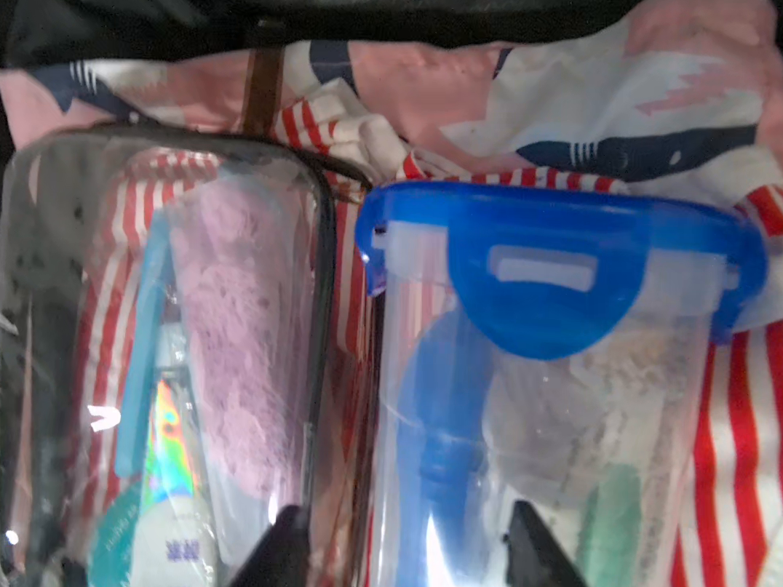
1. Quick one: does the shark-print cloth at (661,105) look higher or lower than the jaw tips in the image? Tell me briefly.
The shark-print cloth at (661,105) is higher in the image.
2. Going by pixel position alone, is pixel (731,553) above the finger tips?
No.
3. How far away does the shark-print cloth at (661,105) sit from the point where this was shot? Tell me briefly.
Roughly 131 millimeters from the viewpoint.
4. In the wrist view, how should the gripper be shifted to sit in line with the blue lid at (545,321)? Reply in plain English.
Needs 33 millimeters right and 27 millimeters up to point at the blue lid at (545,321).
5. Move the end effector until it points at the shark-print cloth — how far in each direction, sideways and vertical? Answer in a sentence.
Correction is 73 millimeters right and 61 millimeters up.
